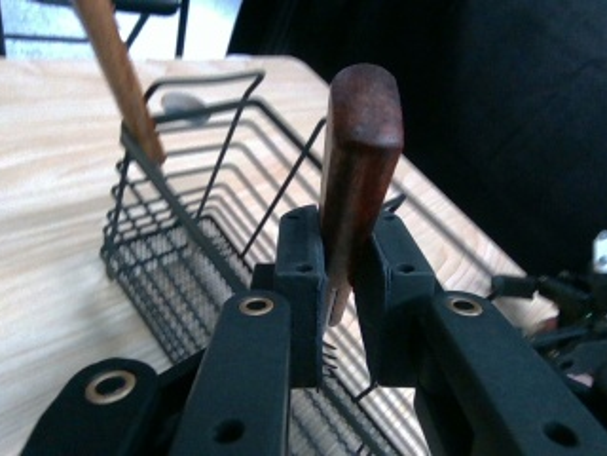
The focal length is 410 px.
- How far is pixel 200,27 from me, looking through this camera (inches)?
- Depth: 71.0 in.
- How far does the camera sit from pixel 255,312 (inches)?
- 2.8 in from the camera.
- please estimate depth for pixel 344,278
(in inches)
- It's about 4.0 in away.
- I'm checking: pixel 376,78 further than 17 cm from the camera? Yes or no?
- No
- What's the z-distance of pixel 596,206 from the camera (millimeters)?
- 1030 mm, roughly.
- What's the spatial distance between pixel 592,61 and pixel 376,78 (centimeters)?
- Somewhere around 120.7 cm.
